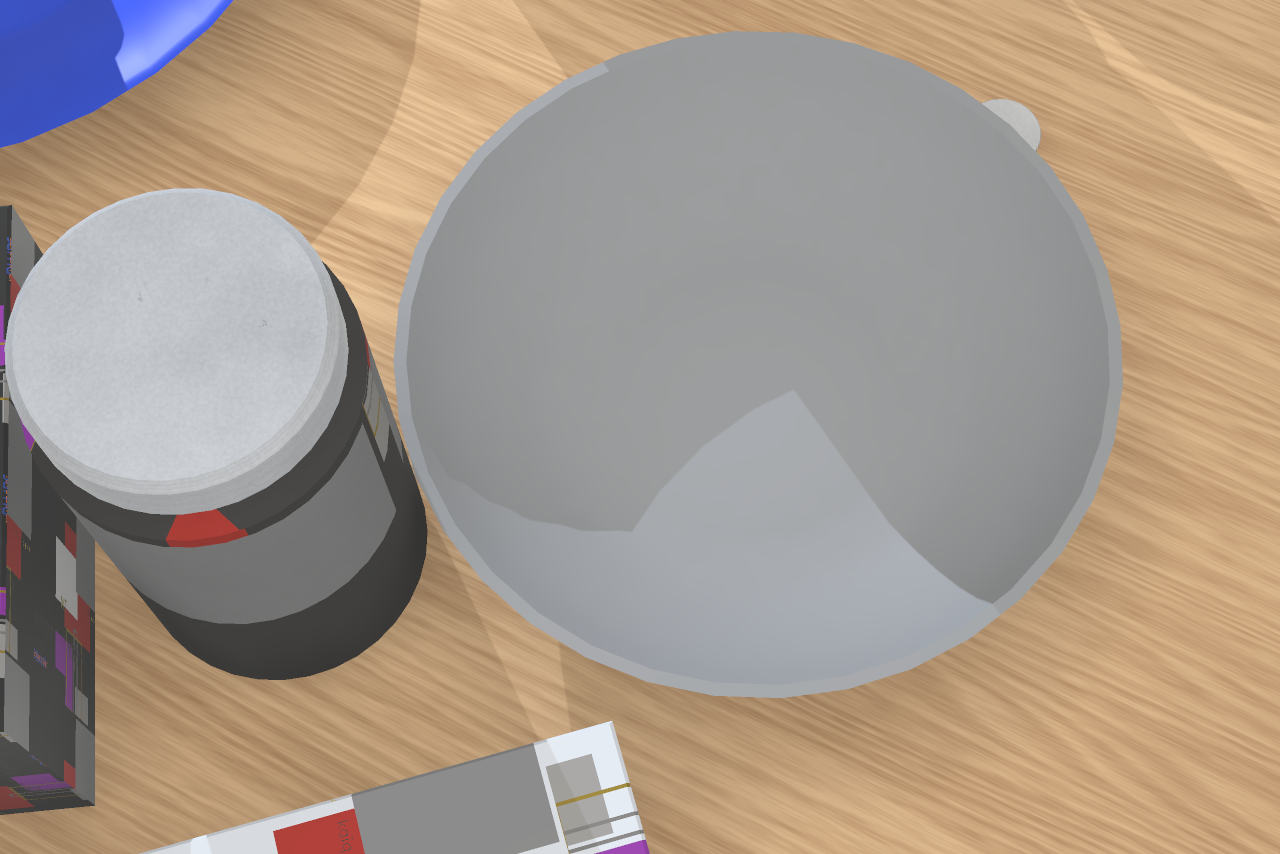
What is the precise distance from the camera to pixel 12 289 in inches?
18.67

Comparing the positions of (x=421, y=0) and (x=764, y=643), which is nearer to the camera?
(x=764, y=643)

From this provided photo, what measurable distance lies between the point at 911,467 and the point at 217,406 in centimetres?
19.0

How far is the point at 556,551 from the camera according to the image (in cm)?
50.8

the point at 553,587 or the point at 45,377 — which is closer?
the point at 45,377

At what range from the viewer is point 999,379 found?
1.720 ft

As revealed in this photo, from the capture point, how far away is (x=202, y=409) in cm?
40.1

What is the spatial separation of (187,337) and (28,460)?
0.283 ft

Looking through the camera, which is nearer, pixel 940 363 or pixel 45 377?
pixel 45 377

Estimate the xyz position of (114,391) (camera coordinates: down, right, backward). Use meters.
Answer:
(-0.007, -0.098, -0.403)

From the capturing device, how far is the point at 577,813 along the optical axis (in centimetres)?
46.3

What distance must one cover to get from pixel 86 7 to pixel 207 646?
19.0 cm

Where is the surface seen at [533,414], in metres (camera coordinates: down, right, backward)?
(-0.003, -0.026, -0.528)

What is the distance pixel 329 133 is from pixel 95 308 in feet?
0.55

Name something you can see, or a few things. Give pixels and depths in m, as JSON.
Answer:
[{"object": "bowl", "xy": [758, 364], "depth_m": 0.536}]

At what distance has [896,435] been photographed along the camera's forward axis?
1.732 feet

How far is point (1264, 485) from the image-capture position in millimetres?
525

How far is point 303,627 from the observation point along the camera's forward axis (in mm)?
475
